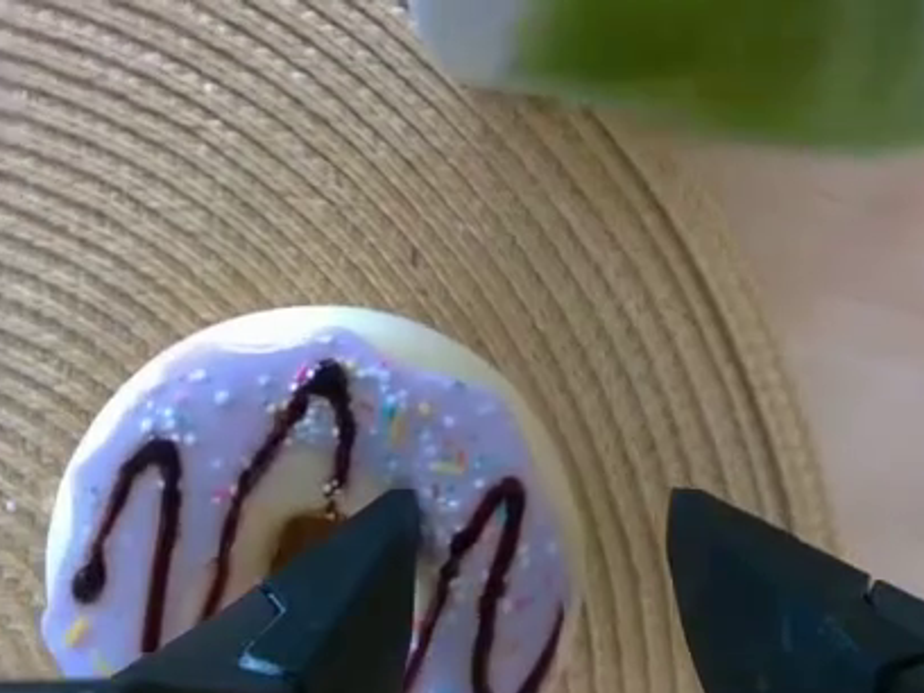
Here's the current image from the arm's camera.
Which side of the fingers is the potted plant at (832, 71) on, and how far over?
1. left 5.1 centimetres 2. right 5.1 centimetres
2
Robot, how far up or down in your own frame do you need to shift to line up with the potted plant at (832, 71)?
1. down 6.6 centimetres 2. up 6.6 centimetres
2
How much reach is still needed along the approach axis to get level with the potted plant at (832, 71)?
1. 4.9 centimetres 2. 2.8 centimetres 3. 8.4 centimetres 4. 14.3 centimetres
1
